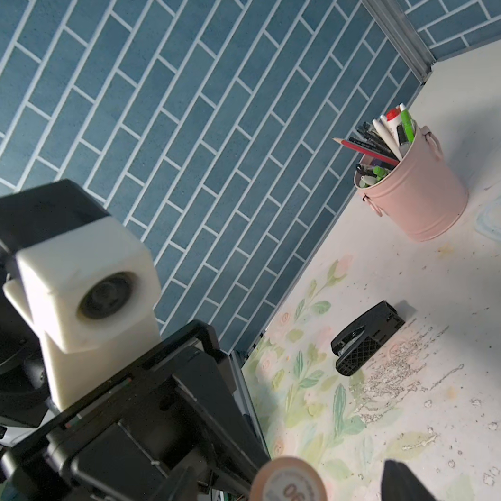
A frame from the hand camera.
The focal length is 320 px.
For a straight-on approach to the pink pen cup, shift the end effector 17.1 cm to the right and 1.4 cm up.
The pink pen cup lies ahead of the gripper tips, along the gripper axis, by 33.8 cm.
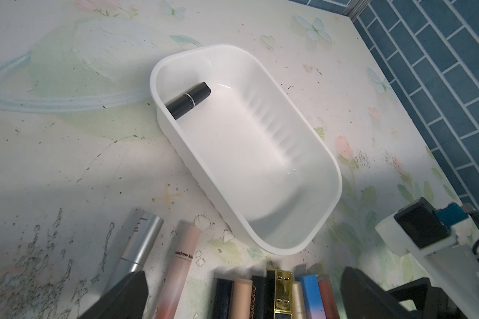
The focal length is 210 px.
For a straight-on approach to the pale pink gloss tube, shift the end effector 6.9 cm to the left and 11.3 cm down.
The pale pink gloss tube lies ahead of the gripper tips, along the gripper axis, by 6.4 cm.
